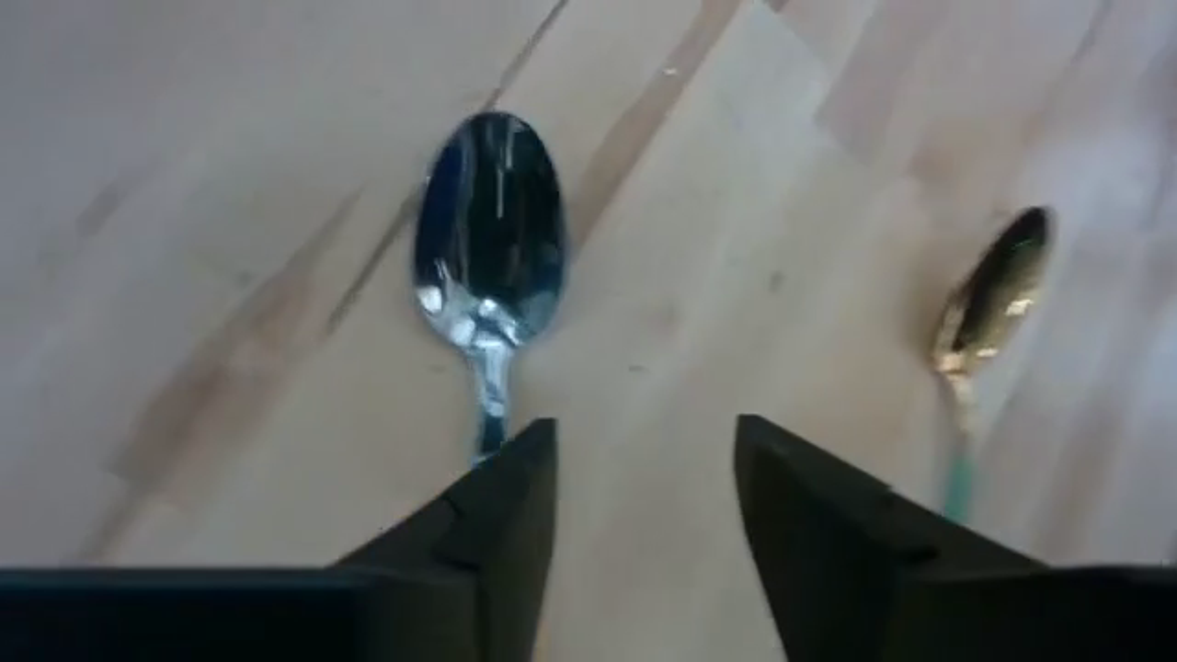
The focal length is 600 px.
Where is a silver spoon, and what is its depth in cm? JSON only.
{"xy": [491, 236], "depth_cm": 13.9}
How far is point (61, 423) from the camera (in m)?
0.13
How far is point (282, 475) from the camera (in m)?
0.15
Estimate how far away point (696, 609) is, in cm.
18.9
